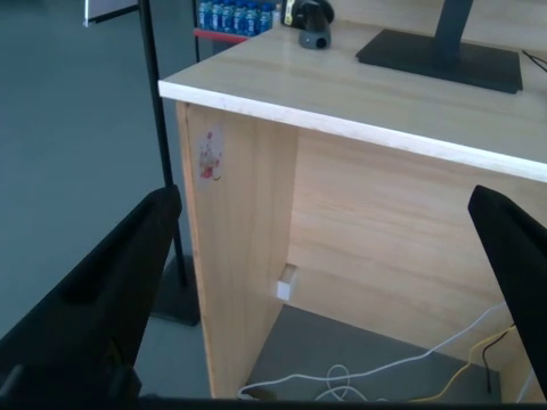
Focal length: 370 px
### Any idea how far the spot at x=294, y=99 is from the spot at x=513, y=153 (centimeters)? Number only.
21.6

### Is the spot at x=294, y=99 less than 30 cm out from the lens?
nope

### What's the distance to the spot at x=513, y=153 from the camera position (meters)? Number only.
0.315

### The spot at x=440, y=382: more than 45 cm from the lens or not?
yep

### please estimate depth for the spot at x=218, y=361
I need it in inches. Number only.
29.5

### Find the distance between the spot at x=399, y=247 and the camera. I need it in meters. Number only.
0.937

